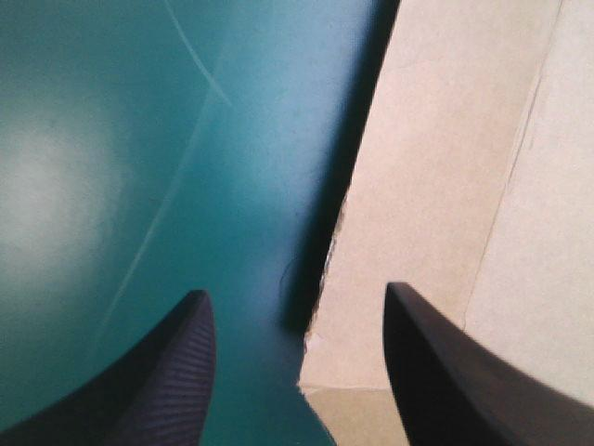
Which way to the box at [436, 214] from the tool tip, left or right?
Right

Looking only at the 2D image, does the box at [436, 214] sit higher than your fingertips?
Yes

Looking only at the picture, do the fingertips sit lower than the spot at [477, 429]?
No

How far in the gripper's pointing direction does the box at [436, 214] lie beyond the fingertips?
13.3 cm

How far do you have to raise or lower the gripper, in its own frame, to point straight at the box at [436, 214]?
Down by 2.5 cm

